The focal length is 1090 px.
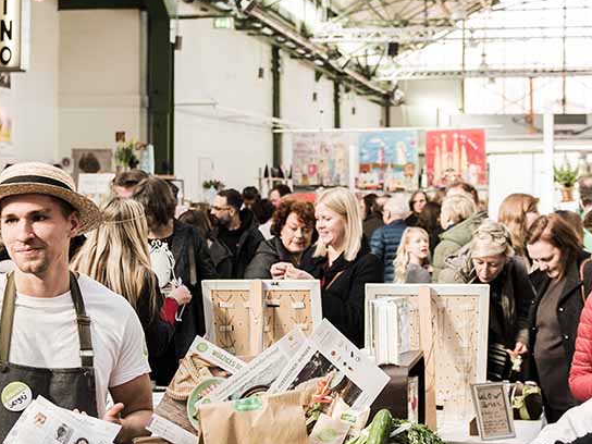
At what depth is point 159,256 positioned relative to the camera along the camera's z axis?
205 inches

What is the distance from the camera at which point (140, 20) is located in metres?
17.2

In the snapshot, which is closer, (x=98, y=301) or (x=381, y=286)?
(x=98, y=301)

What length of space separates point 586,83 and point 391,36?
37.0 ft

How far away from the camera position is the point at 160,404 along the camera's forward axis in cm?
268

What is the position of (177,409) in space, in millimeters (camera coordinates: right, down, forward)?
(-285, 453, 2631)

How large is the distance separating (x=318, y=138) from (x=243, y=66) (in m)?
5.35

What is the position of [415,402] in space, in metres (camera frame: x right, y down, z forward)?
(0.36, 0.55, 3.32)

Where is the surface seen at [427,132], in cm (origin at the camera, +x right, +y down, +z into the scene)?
(167, -114, 1392)

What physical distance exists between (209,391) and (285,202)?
4032mm

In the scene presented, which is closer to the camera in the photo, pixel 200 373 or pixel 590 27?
pixel 200 373

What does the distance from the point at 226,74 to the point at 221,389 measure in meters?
18.5

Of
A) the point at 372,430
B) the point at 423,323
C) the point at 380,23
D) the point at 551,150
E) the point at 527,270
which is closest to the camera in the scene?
the point at 372,430

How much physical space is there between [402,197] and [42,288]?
20.4 feet

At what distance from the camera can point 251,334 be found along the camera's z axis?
14.1 ft

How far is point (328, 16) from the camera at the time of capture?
2333 cm

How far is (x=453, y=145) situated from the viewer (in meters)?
13.6

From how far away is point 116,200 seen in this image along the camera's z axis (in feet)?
13.6

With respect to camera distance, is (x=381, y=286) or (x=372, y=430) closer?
(x=372, y=430)

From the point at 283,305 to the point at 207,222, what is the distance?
5.68 m

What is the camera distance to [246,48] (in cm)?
2206

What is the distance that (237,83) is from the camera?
70.4 feet

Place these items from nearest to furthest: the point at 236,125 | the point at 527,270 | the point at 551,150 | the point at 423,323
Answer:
the point at 423,323 → the point at 527,270 → the point at 551,150 → the point at 236,125
